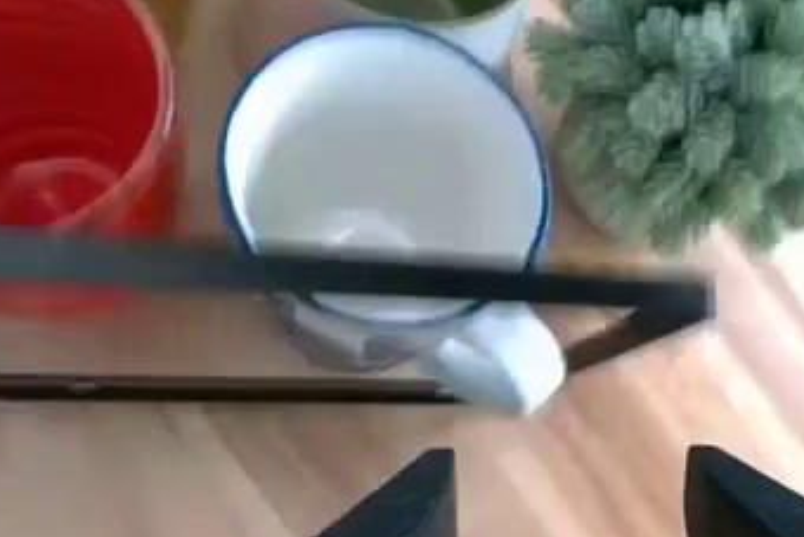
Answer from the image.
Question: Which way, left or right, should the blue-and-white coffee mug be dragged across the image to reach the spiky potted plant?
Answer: right

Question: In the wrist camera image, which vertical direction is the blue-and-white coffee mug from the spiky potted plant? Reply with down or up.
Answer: down

